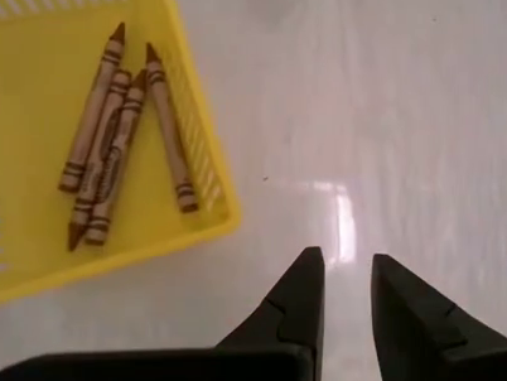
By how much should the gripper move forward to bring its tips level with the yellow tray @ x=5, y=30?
For the fingertips to be even with the yellow tray, the arm must advance 124 millimetres.
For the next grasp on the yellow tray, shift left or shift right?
Aligning the TCP with the yellow tray requires a shift to the left.
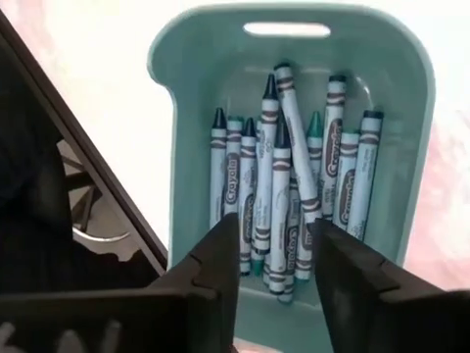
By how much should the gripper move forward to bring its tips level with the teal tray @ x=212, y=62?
For the fingertips to be even with the teal tray, the arm must advance 66 millimetres.
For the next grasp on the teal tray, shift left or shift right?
Aligning the TCP with the teal tray requires a shift to the left.
